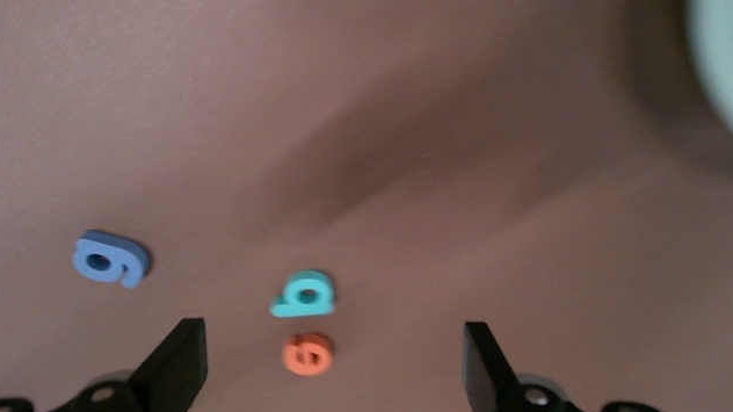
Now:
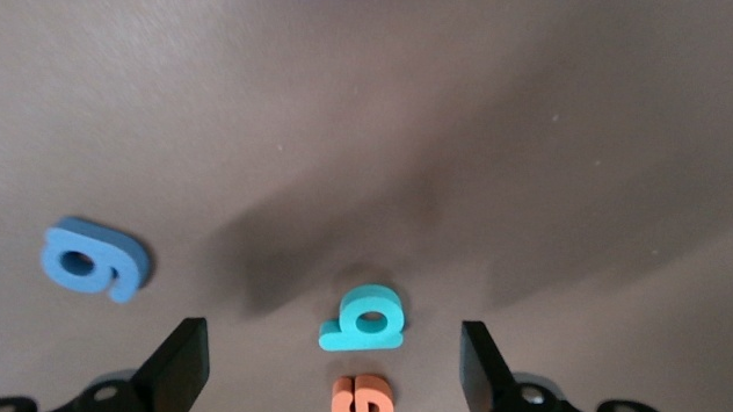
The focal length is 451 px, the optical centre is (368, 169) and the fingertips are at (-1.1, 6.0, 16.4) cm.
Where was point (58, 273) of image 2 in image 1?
[85, 269]
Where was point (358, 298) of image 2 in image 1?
[298, 280]
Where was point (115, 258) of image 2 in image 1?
[125, 258]
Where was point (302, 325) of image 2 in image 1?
[259, 299]
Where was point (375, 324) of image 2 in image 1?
[311, 298]
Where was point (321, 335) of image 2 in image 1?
[272, 306]
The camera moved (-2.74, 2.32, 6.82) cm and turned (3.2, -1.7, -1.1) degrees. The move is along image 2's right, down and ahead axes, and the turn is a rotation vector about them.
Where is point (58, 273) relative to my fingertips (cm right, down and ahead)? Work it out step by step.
In image 1: (85, 269)
Lens distortion: small
With the camera's turn undone = (85, 269) rotated by (-3.2, 1.7, 1.1) degrees = (98, 288)
Parallax in x = 98 − 58 = 40 px
Pixels from centre = 98 − 368 = -270 px
Depth = (focal length × move right − pixels from centre × move ahead) ÷ parallax = (451 × (-2.74) − (-270) × 6.82) ÷ 40 = (-1235.74 − (-1841.4)) ÷ 40 = 605.66 ÷ 40 = 15.1 cm
Right of the camera ≈ -10.6 cm
Down from the camera ≈ 3.5 cm
Offset = (right, down, depth) − fingertips = (-10.6, 3.5, 15.1) − (-1.1, 6.0, 16.4) = (-9.5, -2.5, -1.3) cm
Is that point where the fingertips would close? no
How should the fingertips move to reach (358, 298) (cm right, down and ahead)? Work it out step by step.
In image 1: (298, 280)
Lens distortion: small
With the camera's turn undone = (298, 280) rotated by (-3.2, 1.7, 1.1) degrees = (308, 305)
Parallax in x = 308 − 358 = -50 px
Pixels from centre = 308 − 368 = -60 px
Depth = (focal length × move right − pixels from centre × move ahead) ÷ parallax = (451 × (-2.74) − (-60) × 6.82) ÷ (-50) = (-1235.74 − (-409.2)) ÷ (-50) = -826.54 ÷ (-50) = 16.5 cm
Right of the camera = (x − centre x) × depth ÷ focal length = (358 − 368) × 16.5 ÷ 451 = -0.4 cm
Down from the camera = (y − centre y) × depth ÷ focal length = (298 − 169) × 16.5 ÷ 451 = 4.7 cm
Offset = (right, down, depth) − fingertips = (-0.4, 4.7, 16.5) − (-1.1, 6.0, 16.4) = (0.7, -1.3, 0.1) cm
Is that point where the fingertips would close? maybe
